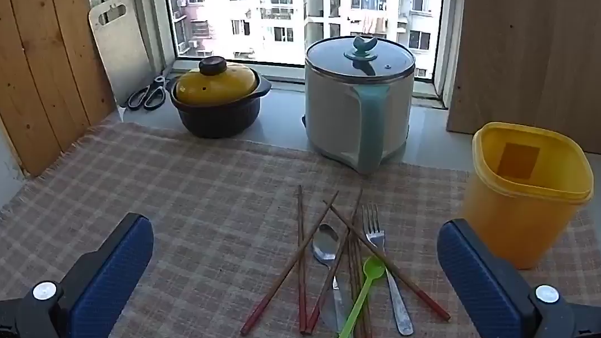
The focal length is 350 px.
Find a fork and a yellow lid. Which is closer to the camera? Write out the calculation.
Fork: pixel (375, 236), depth ≈ 40.6 cm
Yellow lid: pixel (220, 81), depth ≈ 57.5 cm
Comparison: 40.6 < 57.5
Closer: fork
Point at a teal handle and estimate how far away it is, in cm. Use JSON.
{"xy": [373, 97], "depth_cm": 42.9}
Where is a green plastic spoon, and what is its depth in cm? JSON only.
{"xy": [373, 269], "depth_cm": 36.0}
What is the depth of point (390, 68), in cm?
46.9
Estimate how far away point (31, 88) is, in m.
0.486
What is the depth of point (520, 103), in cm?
52.3
